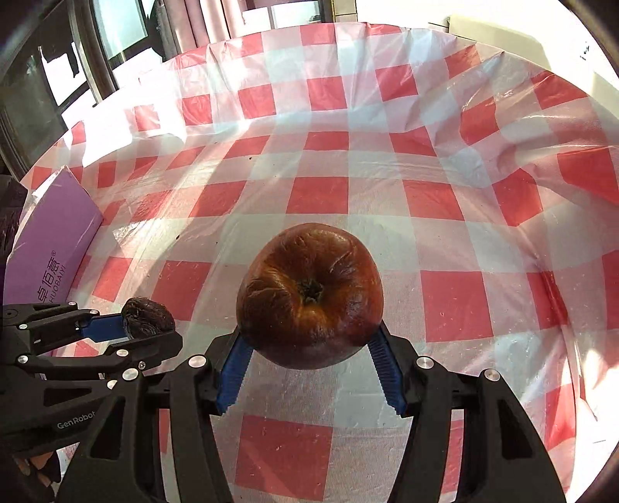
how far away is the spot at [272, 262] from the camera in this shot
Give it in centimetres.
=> approx. 9.1 centimetres
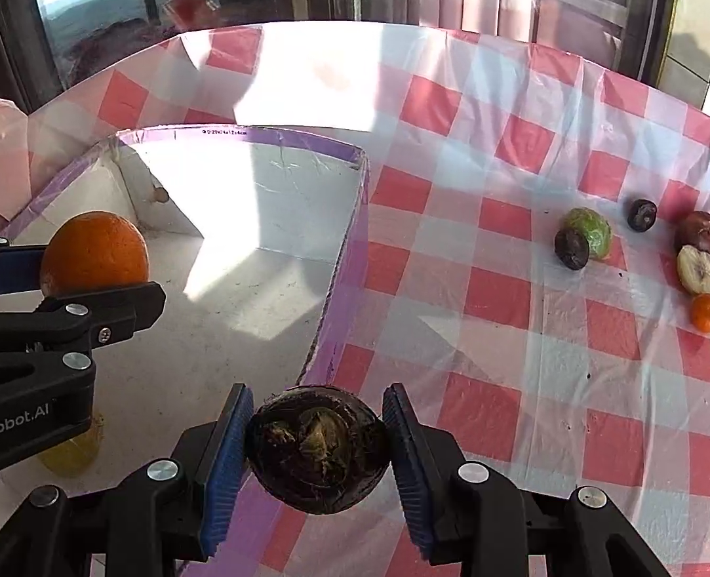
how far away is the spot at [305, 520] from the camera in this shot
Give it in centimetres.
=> approx. 21.4 centimetres
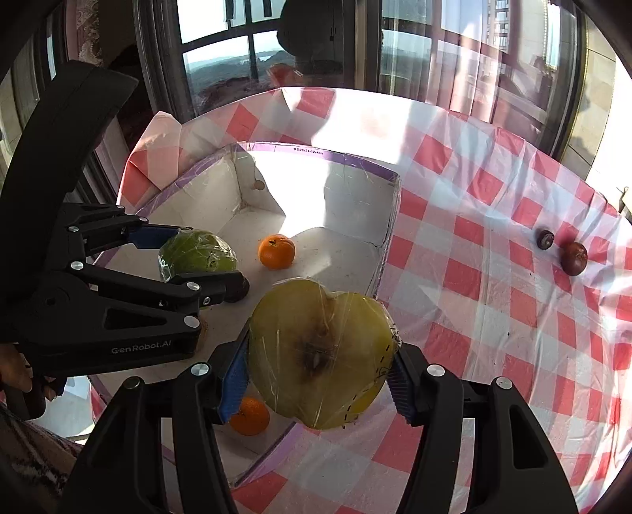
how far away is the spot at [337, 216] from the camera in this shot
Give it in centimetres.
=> approx. 32.7 centimetres
